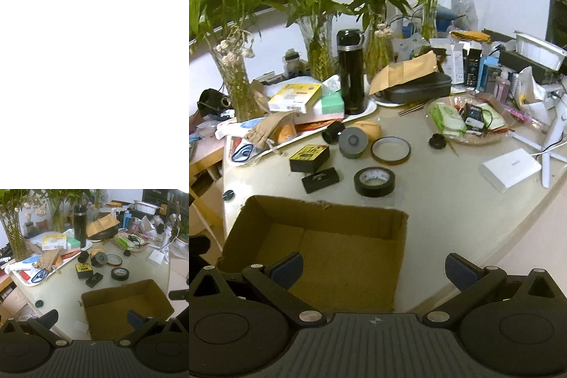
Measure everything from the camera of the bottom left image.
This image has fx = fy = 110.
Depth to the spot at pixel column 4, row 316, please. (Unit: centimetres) About 55.3 cm.
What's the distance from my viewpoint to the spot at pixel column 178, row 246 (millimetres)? About 1175 mm.
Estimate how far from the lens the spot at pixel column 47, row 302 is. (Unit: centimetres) About 33.5 cm.
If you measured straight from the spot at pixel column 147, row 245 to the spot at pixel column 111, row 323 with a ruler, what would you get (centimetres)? About 60.9 cm.
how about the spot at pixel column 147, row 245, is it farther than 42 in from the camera No.
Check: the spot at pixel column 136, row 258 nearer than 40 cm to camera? No.
